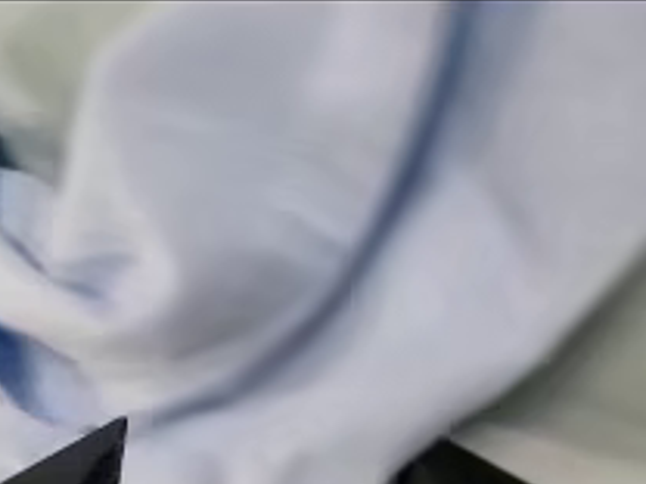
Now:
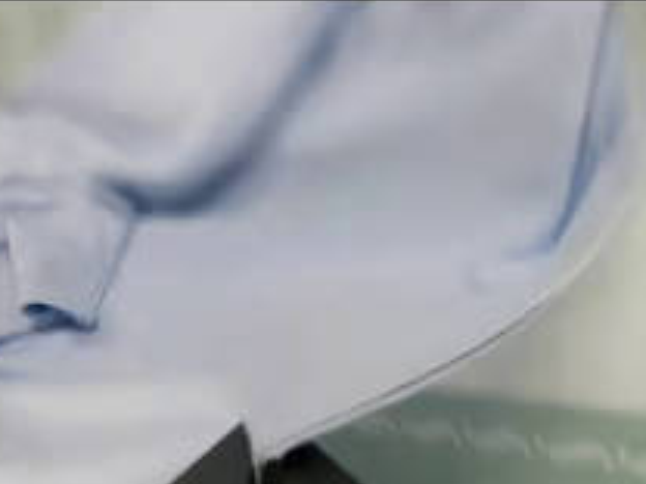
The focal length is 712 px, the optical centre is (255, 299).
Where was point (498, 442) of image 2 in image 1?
out of view
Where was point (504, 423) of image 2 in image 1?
out of view
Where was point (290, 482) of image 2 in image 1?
on the gripper
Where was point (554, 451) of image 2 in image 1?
out of view
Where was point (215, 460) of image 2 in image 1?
on the gripper
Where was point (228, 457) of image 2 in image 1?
on the gripper
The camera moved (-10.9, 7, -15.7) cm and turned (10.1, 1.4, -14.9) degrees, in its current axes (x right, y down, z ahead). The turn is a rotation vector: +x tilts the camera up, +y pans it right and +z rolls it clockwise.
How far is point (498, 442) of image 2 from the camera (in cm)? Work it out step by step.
Same point in image 1: out of view, so can't triangulate
Estimated depth ≈ 33.7 cm
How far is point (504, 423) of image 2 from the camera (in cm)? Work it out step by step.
Same point in image 1: out of view, so can't triangulate
Estimated depth ≈ 33.5 cm
